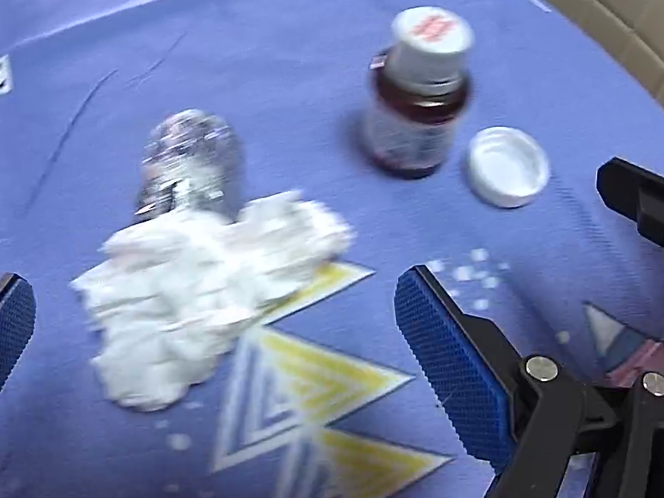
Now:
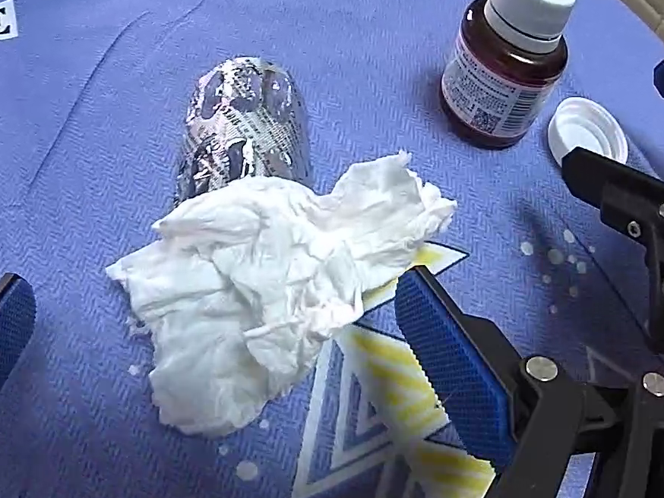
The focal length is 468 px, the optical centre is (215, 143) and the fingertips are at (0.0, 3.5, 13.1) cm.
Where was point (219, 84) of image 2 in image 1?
[164, 135]
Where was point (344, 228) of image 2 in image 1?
[249, 250]
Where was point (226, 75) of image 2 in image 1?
[170, 127]
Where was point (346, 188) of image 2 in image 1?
[248, 218]
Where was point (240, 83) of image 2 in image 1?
[180, 134]
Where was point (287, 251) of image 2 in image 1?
[196, 268]
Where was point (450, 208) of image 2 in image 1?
[350, 232]
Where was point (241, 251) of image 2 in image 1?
[166, 268]
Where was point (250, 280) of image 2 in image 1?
[169, 289]
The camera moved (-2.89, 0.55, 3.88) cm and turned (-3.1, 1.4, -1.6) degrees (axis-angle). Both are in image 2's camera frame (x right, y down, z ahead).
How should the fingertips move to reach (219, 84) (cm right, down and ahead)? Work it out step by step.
In image 1: (164, 135)
Lens distortion: small
Without the rotation = (164, 135) rotated by (3.1, -1.4, 1.6) degrees = (153, 108)
Shift in x = 153 - 219 = -66 px
Pixels from centre = 153 - 215 = -62 px
Depth = (focal length * move right - pixels from centre * move ahead) / shift = (468 * (-2.89) - (-62) * 3.88) / (-66) = (-1352.52 - (-240.56)) / (-66) = -1111.96 / (-66) = 16.8 cm
Right of the camera = (x - centre x) * depth / focal length = (219 - 215) * 16.8 / 468 = 0.1 cm
Down from the camera = (y - centre y) * depth / focal length = (84 - 143) * 16.8 / 468 = -2.1 cm
From the fingertips = (right, down, depth) - fingertips = (0.1, -2.1, 16.8) - (0.0, 3.5, 13.1) = (0.1, -5.6, 3.7) cm
Between the fingers? no
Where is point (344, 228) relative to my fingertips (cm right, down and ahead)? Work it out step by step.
In image 1: (249, 250)
Lens distortion: small
Without the rotation = (249, 250) rotated by (3.1, -1.4, 1.6) degrees = (235, 224)
Shift in x = 235 - 344 = -109 px
Pixels from centre = 235 - 215 = 20 px
Depth = (focal length * move right - pixels from centre * move ahead) / shift = (468 * (-2.89) - 20 * 3.88) / (-109) = (-1352.52 - 77.6) / (-109) = -1430.12 / (-109) = 13.1 cm
Right of the camera: about 3.8 cm
Down from the camera: about 2.5 cm
From the fingertips = (right, down, depth) - fingertips = (3.8, 2.5, 13.1) - (0.0, 3.5, 13.1) = (3.8, -1.0, 0.0) cm
Between the fingers? maybe
